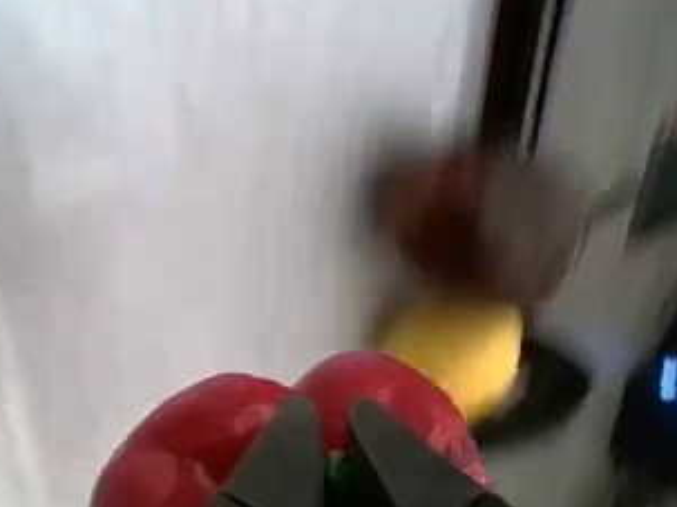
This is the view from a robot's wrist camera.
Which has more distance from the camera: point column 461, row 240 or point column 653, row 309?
That would be point column 653, row 309.
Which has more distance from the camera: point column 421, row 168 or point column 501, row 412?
That would be point column 501, row 412.
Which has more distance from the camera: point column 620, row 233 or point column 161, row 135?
That would be point column 620, row 233.
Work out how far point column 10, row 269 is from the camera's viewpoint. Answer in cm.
Approximately 19.7 cm.
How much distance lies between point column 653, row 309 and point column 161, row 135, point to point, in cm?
It's about 318.6 cm.
